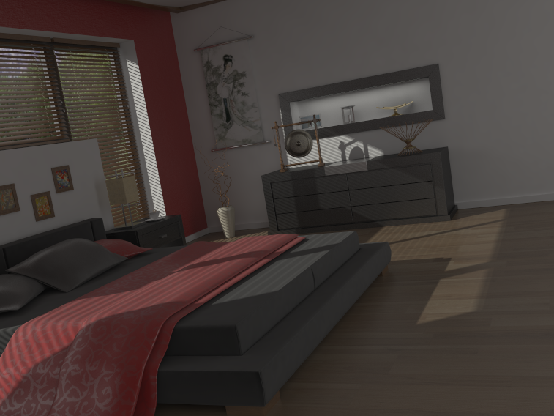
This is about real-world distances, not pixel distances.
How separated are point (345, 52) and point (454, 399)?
4.63 m

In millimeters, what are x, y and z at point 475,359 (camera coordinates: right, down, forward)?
(801, 612, 2649)

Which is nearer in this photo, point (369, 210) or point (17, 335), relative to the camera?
point (17, 335)

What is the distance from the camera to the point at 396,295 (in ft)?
12.2

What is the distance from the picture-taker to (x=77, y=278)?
12.5 feet

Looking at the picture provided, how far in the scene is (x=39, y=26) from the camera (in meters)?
5.12

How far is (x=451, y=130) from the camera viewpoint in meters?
6.16

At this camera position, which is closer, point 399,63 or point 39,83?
point 39,83

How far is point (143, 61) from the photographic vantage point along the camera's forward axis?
6.45 m

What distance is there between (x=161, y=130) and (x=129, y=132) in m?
0.34

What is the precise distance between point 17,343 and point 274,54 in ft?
14.8

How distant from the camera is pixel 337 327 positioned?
3303 mm

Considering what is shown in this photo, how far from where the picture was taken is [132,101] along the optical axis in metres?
6.45

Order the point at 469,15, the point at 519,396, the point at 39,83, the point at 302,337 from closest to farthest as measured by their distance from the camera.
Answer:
the point at 519,396 < the point at 302,337 < the point at 39,83 < the point at 469,15

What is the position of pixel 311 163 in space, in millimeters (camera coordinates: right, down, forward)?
(352, -454, 6722)

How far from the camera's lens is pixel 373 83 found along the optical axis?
6.33 meters

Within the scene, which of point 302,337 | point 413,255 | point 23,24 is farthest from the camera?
point 23,24

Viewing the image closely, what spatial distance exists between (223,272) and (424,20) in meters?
3.80

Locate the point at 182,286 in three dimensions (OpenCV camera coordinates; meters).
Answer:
(-0.46, 0.38, 3.14)

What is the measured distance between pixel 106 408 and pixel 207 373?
0.42 meters

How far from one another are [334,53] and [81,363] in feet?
15.0

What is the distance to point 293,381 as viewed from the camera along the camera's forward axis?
8.82ft
